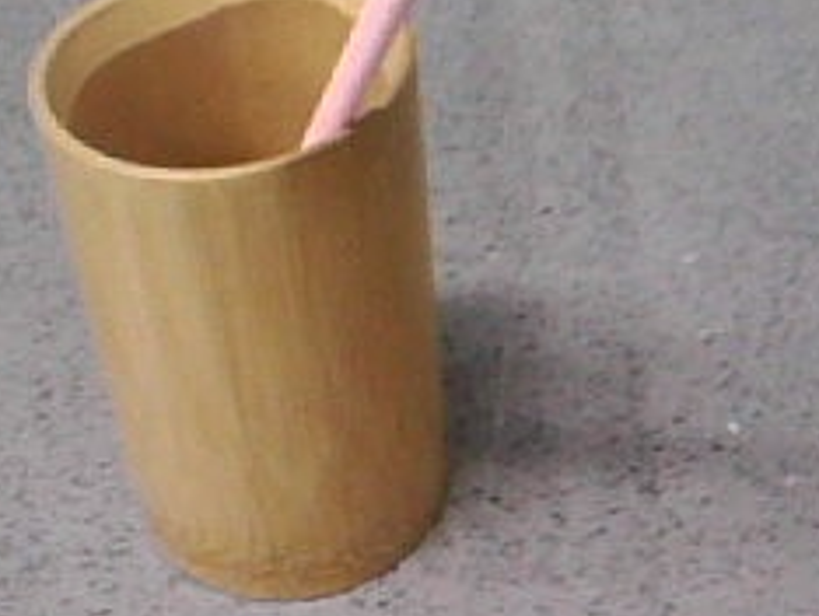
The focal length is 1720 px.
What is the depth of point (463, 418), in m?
0.466
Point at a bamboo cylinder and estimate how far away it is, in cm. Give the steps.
Pixel: (250, 274)
Endpoints: (86, 294), (432, 266)
Apparent size = sqrt((432 - 86)**2 + (294 - 266)**2) = 347 px
Real size ~ 7.4 cm
Depth = focal length * real size / apparent size = 1720 * 7.4 / 347 = 36.7 cm
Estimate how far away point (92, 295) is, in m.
0.369
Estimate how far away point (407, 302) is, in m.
0.378
